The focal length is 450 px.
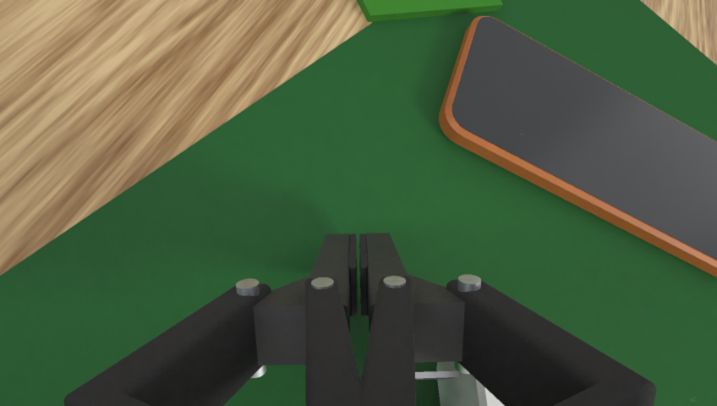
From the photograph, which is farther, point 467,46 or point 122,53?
point 467,46

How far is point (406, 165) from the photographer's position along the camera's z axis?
0.520 feet

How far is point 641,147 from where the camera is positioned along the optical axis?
0.630 feet

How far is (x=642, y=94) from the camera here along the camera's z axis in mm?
224

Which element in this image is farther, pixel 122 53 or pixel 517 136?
pixel 517 136

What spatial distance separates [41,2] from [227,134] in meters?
0.071

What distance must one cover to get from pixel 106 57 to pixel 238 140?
0.048m

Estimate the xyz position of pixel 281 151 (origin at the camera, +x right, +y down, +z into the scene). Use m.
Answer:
(-0.025, -0.017, 0.145)

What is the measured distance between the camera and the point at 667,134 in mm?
202

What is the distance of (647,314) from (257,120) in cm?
15.6

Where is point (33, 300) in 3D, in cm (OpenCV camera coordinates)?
(-7.7, 2.3, 10.7)

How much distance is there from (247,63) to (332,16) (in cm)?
4.4

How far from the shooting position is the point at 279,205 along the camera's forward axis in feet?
0.449

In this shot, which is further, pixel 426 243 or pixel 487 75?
pixel 487 75

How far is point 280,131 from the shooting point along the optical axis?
5.83 inches

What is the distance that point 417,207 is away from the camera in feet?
0.501

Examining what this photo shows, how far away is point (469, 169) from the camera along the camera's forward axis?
16.7cm
